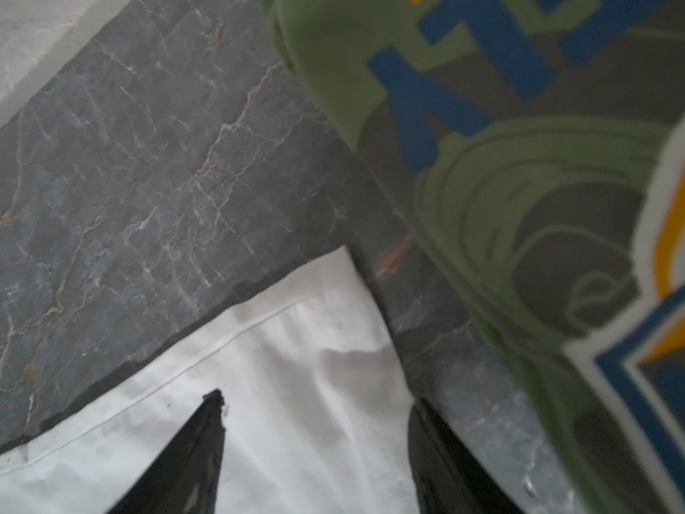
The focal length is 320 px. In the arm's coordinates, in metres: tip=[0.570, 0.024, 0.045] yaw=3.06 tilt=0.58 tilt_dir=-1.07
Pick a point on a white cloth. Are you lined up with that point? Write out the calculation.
White cloth: at (296, 355)
Where the gripper would land: (350, 374)
Gap right in the image ≈ -0.022 m
Gap up in the image ≈ 0.004 m
Image right, in the arm's axes = (cos(yaw), sin(yaw)) = (cos(3.06), sin(3.06)) = (-0.997, 0.082)
Image up, in the arm's axes = (-sin(yaw), cos(yaw)) = (-0.082, -0.997)
Move = gap right × image right + gap up × image up = -0.022 × (-0.997, 0.082) + 0.004 × (-0.082, -0.997) = (0.022, -0.006) m
Target = tip + move = (0.570, 0.024) + (0.022, -0.006) = (0.592, 0.018) m
Length of the move = √(0.022² + (-0.006)²) = 0.023 m
Lined up (within 0.02 m)? 0.023 ≥ 0.02, so no
